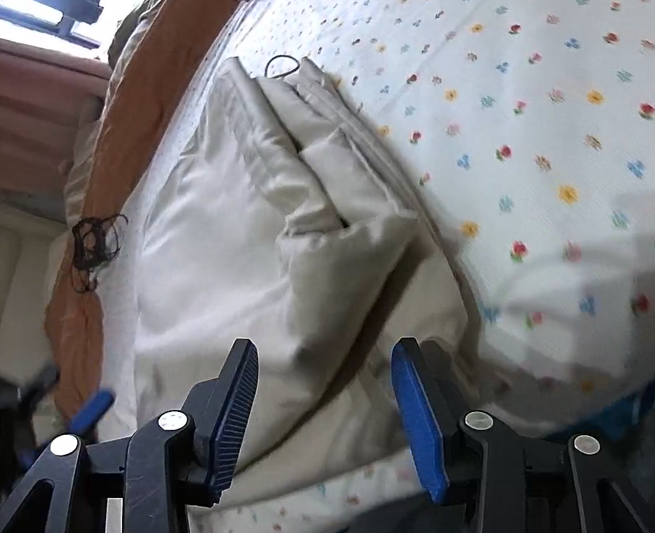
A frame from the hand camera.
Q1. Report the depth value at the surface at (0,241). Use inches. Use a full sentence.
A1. The surface at (0,241) appears at a camera distance of 55.9 inches.

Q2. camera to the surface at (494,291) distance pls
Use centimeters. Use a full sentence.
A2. The surface at (494,291) is at a depth of 14.4 centimeters.

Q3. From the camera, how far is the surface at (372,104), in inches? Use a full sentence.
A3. Looking through the camera, the surface at (372,104) is about 9.1 inches away.

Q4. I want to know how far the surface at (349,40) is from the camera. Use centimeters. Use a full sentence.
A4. The camera sees the surface at (349,40) at a depth of 27.0 centimeters.

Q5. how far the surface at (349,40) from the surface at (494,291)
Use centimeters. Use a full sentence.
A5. distance from the surface at (349,40) to the surface at (494,291) is roughly 23.7 centimeters

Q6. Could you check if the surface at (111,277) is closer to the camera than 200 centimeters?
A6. Yes

